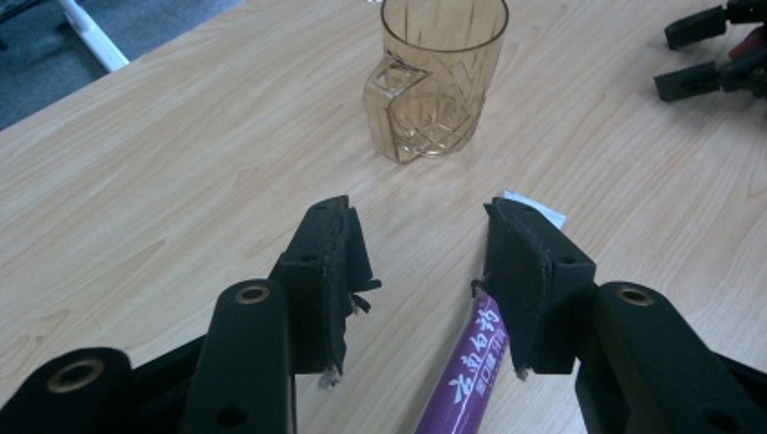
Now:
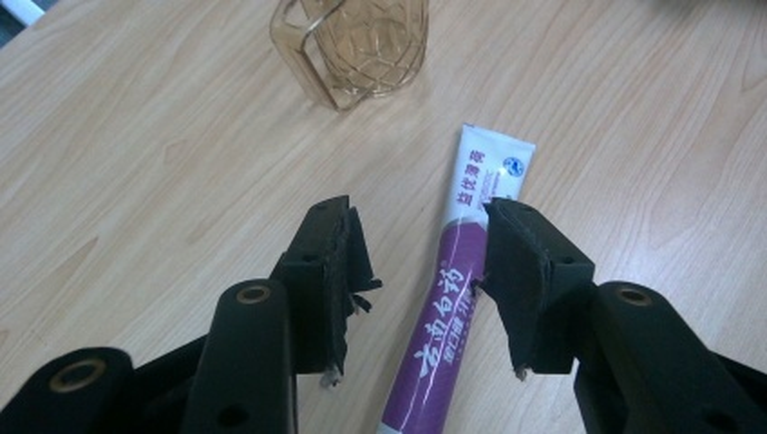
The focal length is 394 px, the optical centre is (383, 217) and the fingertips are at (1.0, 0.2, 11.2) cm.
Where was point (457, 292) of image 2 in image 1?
[492, 331]
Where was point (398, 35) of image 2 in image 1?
[459, 109]
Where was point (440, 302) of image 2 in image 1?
[476, 338]
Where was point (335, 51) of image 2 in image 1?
[405, 113]
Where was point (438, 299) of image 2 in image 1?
[475, 335]
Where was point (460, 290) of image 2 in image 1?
[495, 330]
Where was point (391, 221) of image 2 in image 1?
[433, 264]
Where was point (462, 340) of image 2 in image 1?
[493, 376]
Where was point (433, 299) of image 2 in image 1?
[469, 335]
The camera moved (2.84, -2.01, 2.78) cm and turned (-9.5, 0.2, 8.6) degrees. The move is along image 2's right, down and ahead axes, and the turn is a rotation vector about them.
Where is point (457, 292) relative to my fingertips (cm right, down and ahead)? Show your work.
Match in image 1: (492, 331)
Lens distortion: small
Corrected for the turn = (492, 331) rotated by (9.5, -0.2, -8.6) degrees = (498, 246)
Shift in y = 246 - 292 = -46 px
Pixels from centre = 246 - 217 = 29 px
Depth = (focal length · move down - pixels from centre · move ahead) / shift = (394 · (-2.01) - 29 · 2.78) / (-46) = (-791.94 - 80.62) / (-46) = -872.56 / (-46) = 19.0 cm
Right of the camera = (x - centre x) · depth / focal length = (457 - 383) · 19.0 / 394 = 3.6 cm
Down from the camera = (y - centre y) · depth / focal length = (292 - 217) · 19.0 / 394 = 3.6 cm
Offset = (right, down, depth) - fingertips = (3.6, 3.6, 19.0) - (1.0, 0.2, 11.2) = (2.6, 3.4, 7.8) cm
Is that point where the fingertips would close? no
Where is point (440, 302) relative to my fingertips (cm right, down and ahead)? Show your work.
Match in image 1: (476, 338)
Lens distortion: small
Corrected for the turn = (476, 338) rotated by (9.5, -0.2, -8.6) degrees = (483, 255)
Shift in y = 255 - 302 = -47 px
Pixels from centre = 255 - 217 = 38 px
Depth = (focal length · move down - pixels from centre · move ahead) / shift = (394 · (-2.01) - 38 · 2.78) / (-47) = (-791.94 - 105.64) / (-47) = -897.58 / (-47) = 19.1 cm
Right of the camera = (x - centre x) · depth / focal length = (440 - 383) · 19.1 / 394 = 2.8 cm
Down from the camera = (y - centre y) · depth / focal length = (302 - 217) · 19.1 / 394 = 4.1 cm
Offset = (right, down, depth) - fingertips = (2.8, 4.1, 19.1) - (1.0, 0.2, 11.2) = (1.8, 3.9, 7.9) cm
Is that point where the fingertips would close? no
